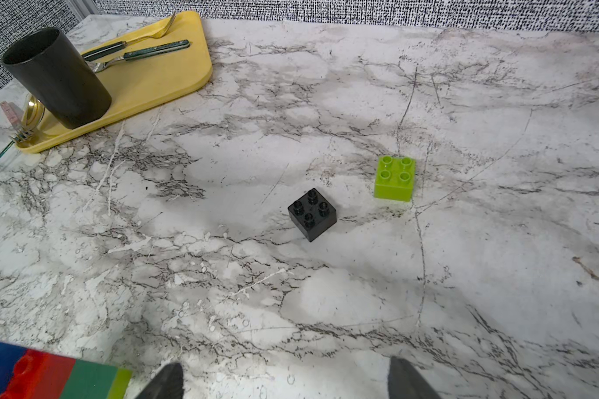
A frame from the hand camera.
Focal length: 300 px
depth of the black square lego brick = 26.0 cm
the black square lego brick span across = 3.5 cm
